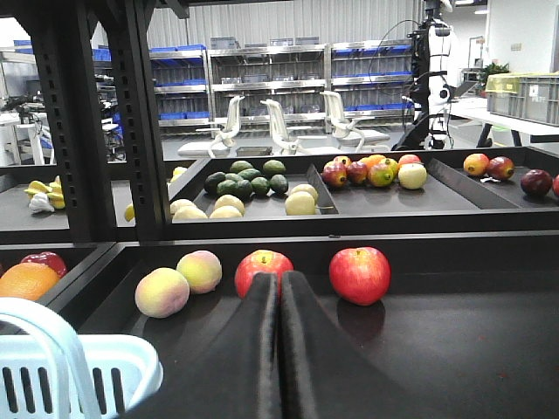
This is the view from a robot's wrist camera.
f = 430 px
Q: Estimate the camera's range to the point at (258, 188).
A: About 1324 millimeters.
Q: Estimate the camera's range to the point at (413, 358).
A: About 572 millimeters.
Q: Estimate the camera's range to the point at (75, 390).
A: About 255 millimeters.
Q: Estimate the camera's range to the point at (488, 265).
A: About 795 millimeters.
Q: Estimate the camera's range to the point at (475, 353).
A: About 572 millimeters.
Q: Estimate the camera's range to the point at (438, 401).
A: About 494 millimeters.
